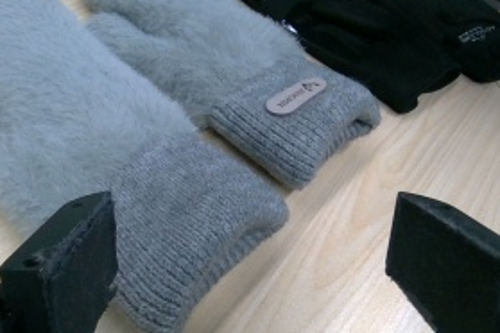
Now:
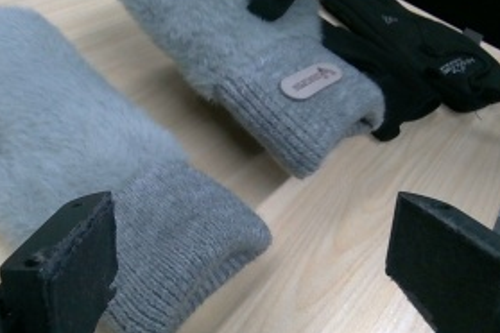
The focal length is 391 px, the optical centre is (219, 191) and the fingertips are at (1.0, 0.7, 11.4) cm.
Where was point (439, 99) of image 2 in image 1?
[458, 69]
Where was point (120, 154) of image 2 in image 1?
[127, 126]
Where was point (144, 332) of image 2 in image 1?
[158, 313]
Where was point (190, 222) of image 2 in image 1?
[204, 197]
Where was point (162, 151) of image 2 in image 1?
[171, 123]
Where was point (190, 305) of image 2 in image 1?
[205, 285]
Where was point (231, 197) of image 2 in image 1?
[246, 170]
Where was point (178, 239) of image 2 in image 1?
[191, 214]
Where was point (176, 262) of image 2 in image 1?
[190, 239]
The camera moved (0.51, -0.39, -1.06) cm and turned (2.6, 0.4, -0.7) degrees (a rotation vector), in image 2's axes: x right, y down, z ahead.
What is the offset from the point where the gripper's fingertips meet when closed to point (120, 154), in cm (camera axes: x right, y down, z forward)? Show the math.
Same point in image 1: (127, 126)
Lens distortion: small, but the shift is too small to rely on once the turn is undone
Depth by eye: about 18.7 cm
Right of the camera = (x - centre x) * depth / focal length = (120 - 219) * 18.7 / 391 = -4.7 cm
Down from the camera = (y - centre y) * depth / focal length = (154 - 191) * 18.7 / 391 = -1.8 cm
From the fingertips = (right, down, depth) - fingertips = (-4.7, -1.8, 18.7) - (1.0, 0.7, 11.4) = (-5.7, -2.5, 7.3) cm
Would closing now pinch that exact spot? no
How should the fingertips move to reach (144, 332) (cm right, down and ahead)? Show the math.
Same point in image 1: (158, 313)
Lens distortion: small
Corrected for the turn = (158, 313) rotated by (-2.6, -0.4, 0.7) degrees = (153, 332)
Parallax in x = 153 - 144 = 9 px, too small to triangulate
Depth by eye: about 13.8 cm
Right of the camera = (x - centre x) * depth / focal length = (144 - 219) * 13.8 / 391 = -2.6 cm
Down from the camera = (y - centre y) * depth / focal length = (332 - 191) * 13.8 / 391 = 5.0 cm
From the fingertips = (right, down, depth) - fingertips = (-2.6, 5.0, 13.8) - (1.0, 0.7, 11.4) = (-3.6, 4.3, 2.4) cm
Would closing now pinch that exact spot? no
